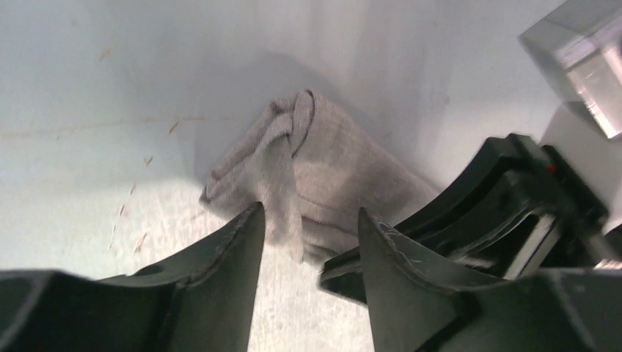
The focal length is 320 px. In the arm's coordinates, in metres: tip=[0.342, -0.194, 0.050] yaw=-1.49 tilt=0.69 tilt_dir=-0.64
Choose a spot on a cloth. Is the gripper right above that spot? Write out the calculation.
Cloth: at (307, 165)
Where the gripper would land: (294, 201)
Offset right in the picture ≈ 0.010 m
Offset up in the picture ≈ 0.017 m
Picture right, in the arm's axes = (cos(yaw), sin(yaw)) = (cos(-1.49), sin(-1.49)) = (0.081, -0.997)
Picture up, in the arm's axes = (-sin(yaw), cos(yaw)) = (0.997, 0.081)
Move = offset right × picture right + offset up × picture up = 0.010 × (0.081, -0.997) + 0.017 × (0.997, 0.081) = (0.018, -0.009) m
New position = tip + move = (0.342, -0.194) + (0.018, -0.009) = (0.360, -0.203) m
Length of the move = √(0.018² + (-0.009)²) = 0.02012 m
Lined up (within 0.02 m)? 0.02012 ≥ 0.02, so no
